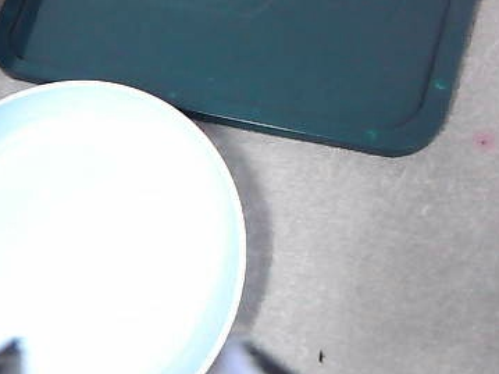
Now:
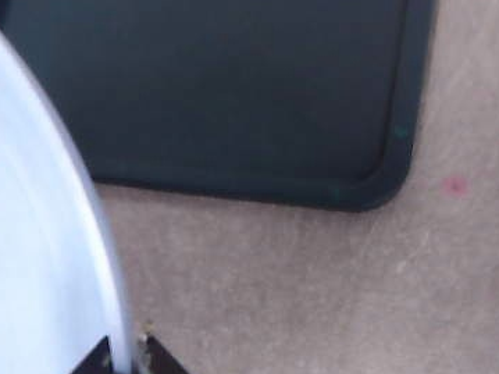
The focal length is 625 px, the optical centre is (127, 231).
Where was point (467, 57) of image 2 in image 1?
out of view
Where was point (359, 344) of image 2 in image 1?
[378, 275]
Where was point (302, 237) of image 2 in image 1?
[335, 175]
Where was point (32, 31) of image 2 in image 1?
out of view
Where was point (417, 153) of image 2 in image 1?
[453, 108]
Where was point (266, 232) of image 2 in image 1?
[302, 168]
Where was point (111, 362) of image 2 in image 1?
on the gripper
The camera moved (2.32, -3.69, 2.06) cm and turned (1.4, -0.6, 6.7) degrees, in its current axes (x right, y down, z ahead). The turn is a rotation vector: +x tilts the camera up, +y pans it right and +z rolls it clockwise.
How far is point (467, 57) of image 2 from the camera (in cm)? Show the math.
Match in image 1: out of view, so can't triangulate
Depth ≈ 30.7 cm
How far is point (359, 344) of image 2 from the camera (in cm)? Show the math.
Match in image 1: (378, 275)
Lens distortion: small
Without the rotation = (378, 275) rotated by (-1.4, 0.6, -6.7) degrees = (390, 260)
Shift in y = 260 - 344 = -84 px
Pixels from centre = 260 - 231 = 29 px
Depth = (focal length × move down - pixels from centre × move ahead) / shift = (625 × (-3.69) - 29 × 2.06) / (-84) = (-2306.25 - 59.74) / (-84) = -2365.99 / (-84) = 28.2 cm
